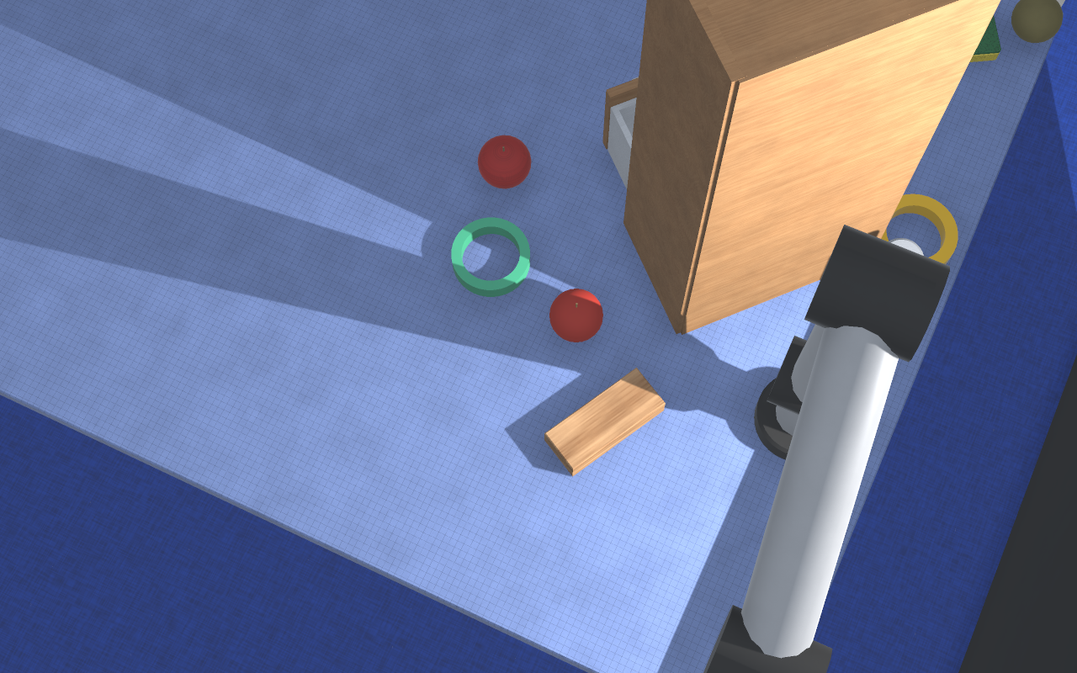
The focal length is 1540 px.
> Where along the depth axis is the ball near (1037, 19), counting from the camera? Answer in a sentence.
It's about 2.1m away.
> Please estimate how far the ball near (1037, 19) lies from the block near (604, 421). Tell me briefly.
Roughly 0.8m in a straight line.
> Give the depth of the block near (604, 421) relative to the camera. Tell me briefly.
Estimated at 1.9m.
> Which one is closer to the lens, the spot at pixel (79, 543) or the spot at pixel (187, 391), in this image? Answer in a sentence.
It looks like the spot at pixel (187, 391) is nearer.
